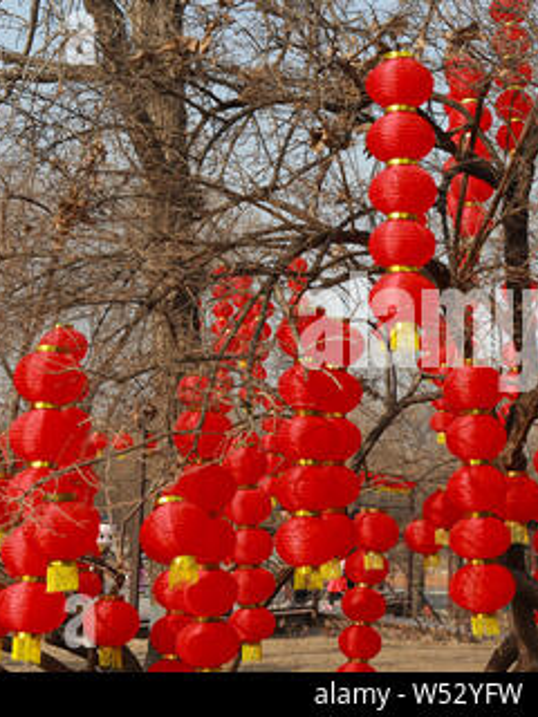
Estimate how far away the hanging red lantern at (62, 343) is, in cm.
577.3
